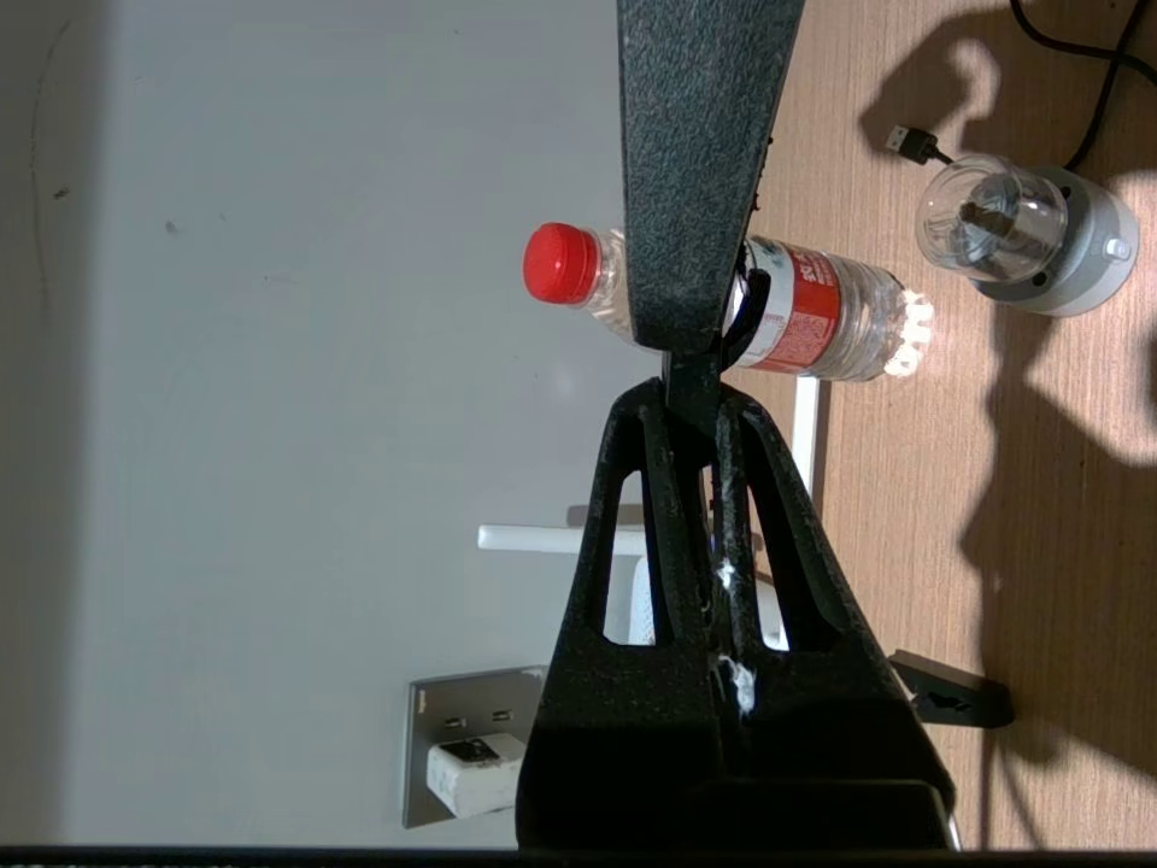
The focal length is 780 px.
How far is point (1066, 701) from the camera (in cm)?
38.0
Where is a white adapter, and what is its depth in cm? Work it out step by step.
Location: (476, 763)
Endpoints: (471, 737), (484, 812)
Apparent span = sqrt((484 - 471)**2 + (812 - 737)**2) = 76 px
Physical span ~ 4.5 cm
Distance from the camera = focal length * physical span / apparent span = 780 * 4.5 / 76 = 46.2 cm
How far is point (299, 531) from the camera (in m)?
0.455
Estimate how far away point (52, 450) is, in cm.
39.0
